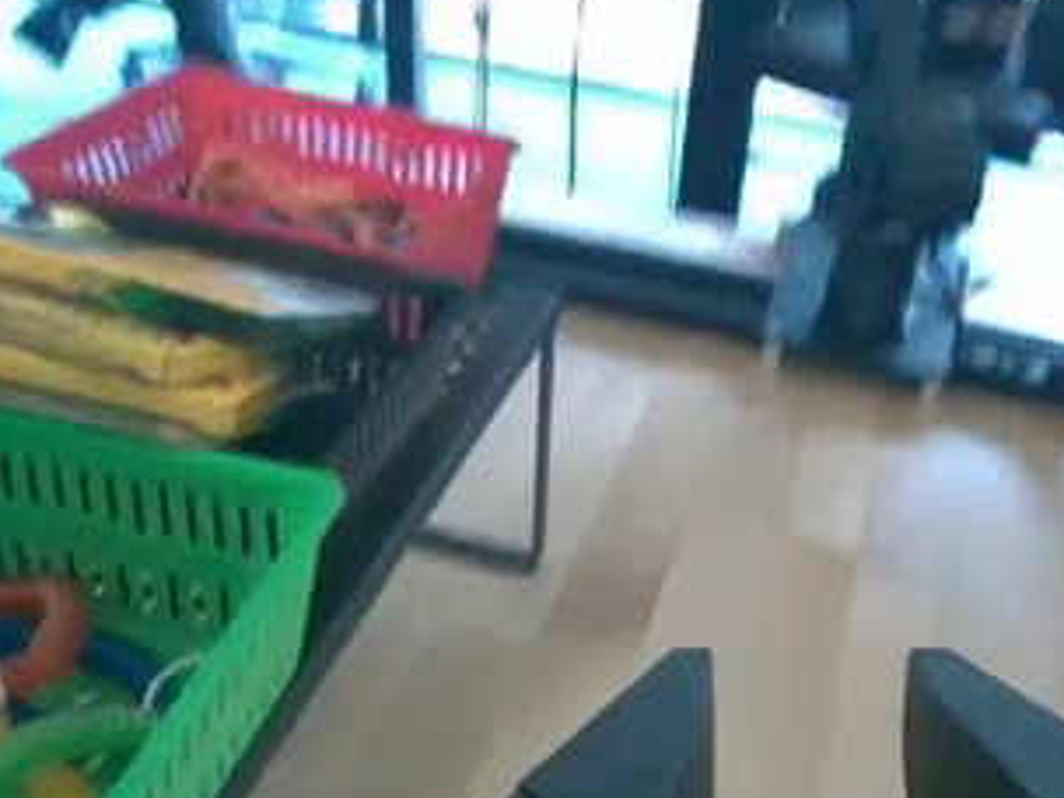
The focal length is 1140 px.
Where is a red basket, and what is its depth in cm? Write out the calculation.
Position in the image: (428, 166)
Edge pixels: (72, 123), (497, 210)
Size in the image = √((497 − 72)² + (210 − 123)²) = 434 px
Actual size ≈ 15.8 cm
Depth = focal length × actual size ÷ size in the image = 1140 × 15.8 ÷ 434 = 41.5 cm
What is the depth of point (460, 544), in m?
0.571
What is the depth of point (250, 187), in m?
0.440
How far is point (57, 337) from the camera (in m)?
0.280
